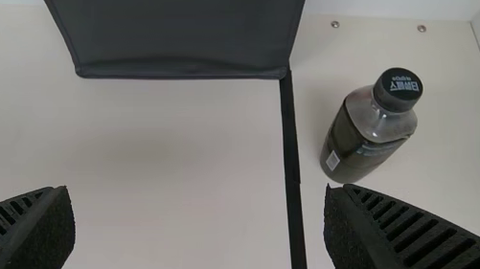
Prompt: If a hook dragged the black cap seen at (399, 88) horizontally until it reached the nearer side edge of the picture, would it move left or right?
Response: right

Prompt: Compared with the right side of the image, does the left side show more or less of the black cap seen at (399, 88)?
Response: less

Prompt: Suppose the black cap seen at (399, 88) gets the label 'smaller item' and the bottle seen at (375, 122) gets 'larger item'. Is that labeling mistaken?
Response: no

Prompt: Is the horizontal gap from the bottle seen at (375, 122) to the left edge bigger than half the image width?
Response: yes

